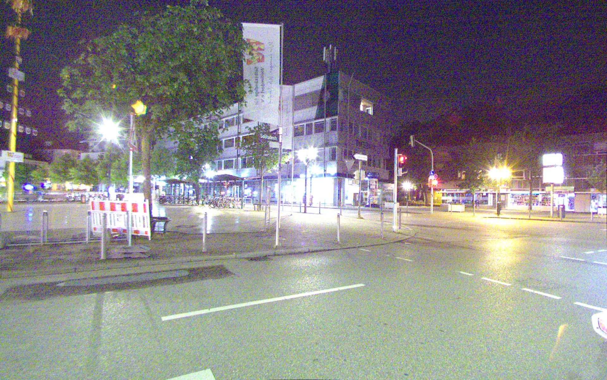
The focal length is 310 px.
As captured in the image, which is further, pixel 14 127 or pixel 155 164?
pixel 155 164

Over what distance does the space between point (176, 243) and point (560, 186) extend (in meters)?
52.5

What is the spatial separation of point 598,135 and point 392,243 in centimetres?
4830

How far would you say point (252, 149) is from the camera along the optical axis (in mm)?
22267

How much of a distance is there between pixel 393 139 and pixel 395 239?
66.5 m

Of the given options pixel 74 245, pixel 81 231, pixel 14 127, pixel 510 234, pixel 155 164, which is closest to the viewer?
pixel 74 245

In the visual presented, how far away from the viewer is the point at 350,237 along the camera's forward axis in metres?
10.6

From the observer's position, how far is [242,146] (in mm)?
23009

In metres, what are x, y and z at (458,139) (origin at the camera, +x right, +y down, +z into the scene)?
(27.28, -9.03, 55.55)

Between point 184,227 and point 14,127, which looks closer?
point 184,227

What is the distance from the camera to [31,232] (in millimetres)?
9213

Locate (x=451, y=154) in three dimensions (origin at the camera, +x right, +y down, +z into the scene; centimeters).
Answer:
(2271, -560, 4844)

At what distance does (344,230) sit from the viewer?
12.1 meters

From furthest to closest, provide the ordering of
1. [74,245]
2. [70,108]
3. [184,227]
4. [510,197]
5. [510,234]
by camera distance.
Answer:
[510,197], [510,234], [184,227], [70,108], [74,245]

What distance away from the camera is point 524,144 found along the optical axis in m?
46.4

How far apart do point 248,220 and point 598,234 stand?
14.7m

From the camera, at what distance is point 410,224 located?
16.0 metres

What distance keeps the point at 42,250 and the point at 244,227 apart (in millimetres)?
6033

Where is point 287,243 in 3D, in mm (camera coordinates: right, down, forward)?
(-521, 1370, 8663)

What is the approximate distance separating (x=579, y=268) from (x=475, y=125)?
2724 inches

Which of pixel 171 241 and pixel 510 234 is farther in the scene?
pixel 510 234

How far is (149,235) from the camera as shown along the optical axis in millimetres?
9088

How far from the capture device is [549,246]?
934 cm
